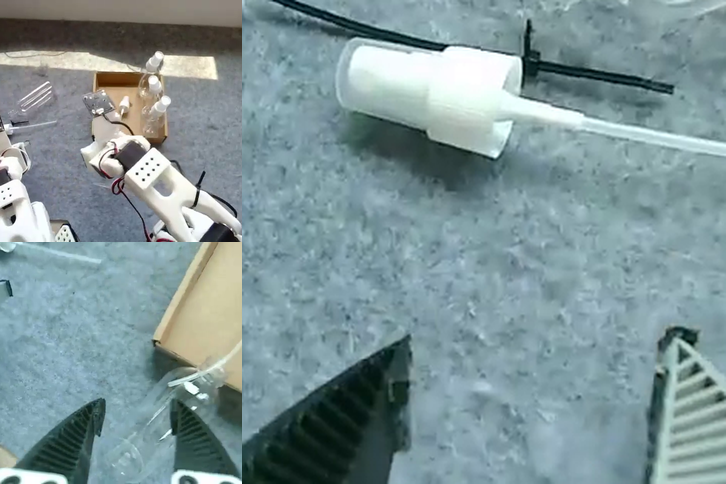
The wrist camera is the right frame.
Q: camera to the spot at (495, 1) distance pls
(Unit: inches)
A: 7.0 inches.
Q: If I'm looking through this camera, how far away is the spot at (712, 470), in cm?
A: 9.4 centimetres.
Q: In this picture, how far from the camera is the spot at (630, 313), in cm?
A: 16.0 centimetres.
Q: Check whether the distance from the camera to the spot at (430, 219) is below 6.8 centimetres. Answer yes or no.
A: No.
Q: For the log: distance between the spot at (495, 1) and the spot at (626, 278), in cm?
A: 7.7 centimetres.
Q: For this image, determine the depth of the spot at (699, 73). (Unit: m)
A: 0.171 metres.
